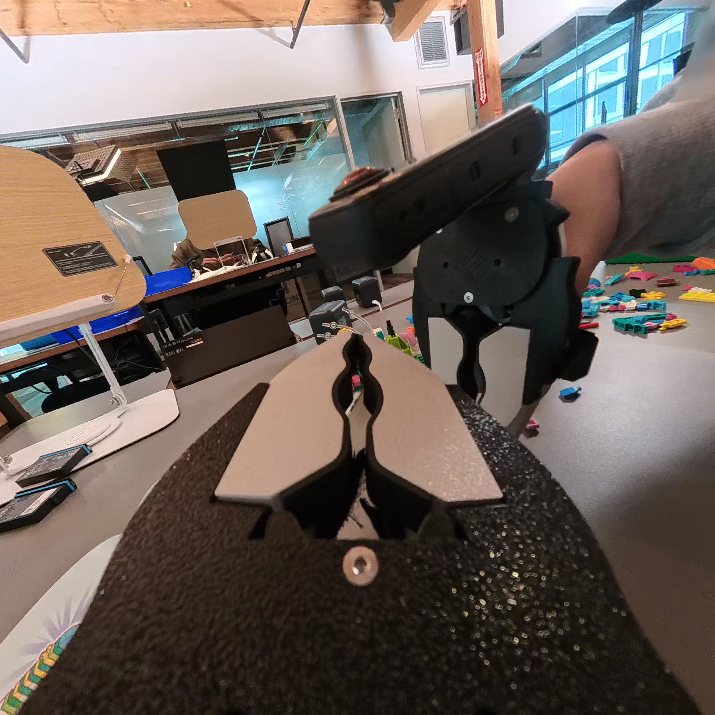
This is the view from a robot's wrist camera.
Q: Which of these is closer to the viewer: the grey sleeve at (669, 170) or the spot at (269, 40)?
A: grey sleeve at (669, 170)
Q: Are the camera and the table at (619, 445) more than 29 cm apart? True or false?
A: False
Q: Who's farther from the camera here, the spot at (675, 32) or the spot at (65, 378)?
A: spot at (675, 32)
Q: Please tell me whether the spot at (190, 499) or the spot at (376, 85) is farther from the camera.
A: spot at (376, 85)
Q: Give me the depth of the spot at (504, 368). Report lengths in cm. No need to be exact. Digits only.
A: 16
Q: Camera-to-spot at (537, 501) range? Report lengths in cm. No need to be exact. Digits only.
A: 6
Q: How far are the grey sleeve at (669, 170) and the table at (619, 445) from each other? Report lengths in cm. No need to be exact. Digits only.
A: 15
